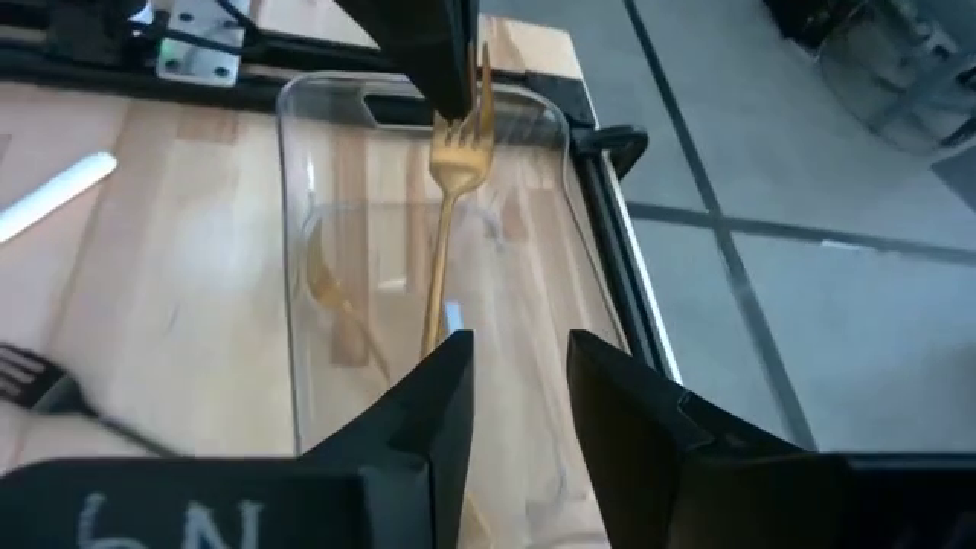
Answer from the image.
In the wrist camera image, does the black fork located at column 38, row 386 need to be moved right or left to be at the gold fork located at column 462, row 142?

right

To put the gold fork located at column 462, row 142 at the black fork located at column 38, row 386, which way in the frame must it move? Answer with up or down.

down

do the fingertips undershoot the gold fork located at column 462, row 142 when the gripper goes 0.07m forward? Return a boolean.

true

